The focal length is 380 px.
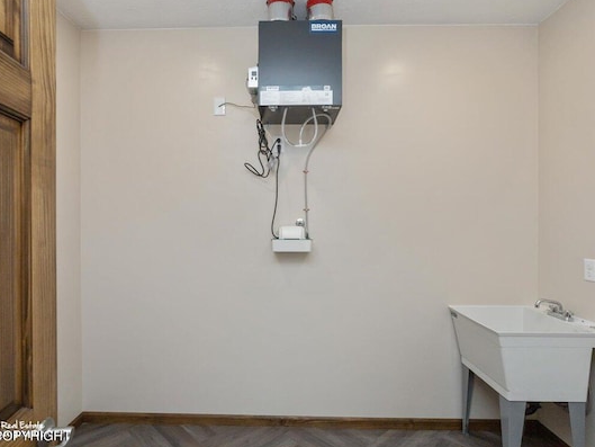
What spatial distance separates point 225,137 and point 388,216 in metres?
1.18

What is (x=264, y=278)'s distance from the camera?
99.4 inches

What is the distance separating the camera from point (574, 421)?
185 centimetres

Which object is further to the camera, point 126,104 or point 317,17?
point 126,104

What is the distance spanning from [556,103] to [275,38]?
170cm

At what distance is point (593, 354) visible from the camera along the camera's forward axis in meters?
1.97

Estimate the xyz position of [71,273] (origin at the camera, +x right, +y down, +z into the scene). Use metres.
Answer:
(-1.43, 0.31, 2.47)

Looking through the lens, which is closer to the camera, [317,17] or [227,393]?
[317,17]

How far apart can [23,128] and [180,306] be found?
1.94 metres

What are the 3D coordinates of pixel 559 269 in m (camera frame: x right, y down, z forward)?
(1.55, 0.27, 2.23)

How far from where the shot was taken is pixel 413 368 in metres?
2.47

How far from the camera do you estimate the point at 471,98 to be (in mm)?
2429

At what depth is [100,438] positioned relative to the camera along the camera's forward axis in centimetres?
240

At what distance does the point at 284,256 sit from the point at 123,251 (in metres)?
1.06

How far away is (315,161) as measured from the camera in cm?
248

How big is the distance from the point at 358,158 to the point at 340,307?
98 cm

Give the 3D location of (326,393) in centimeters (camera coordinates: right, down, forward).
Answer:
(19, 110, 250)

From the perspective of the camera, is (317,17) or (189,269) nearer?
(317,17)

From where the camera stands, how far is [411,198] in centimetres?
246

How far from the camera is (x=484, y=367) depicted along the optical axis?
6.72ft

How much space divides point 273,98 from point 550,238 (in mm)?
1861
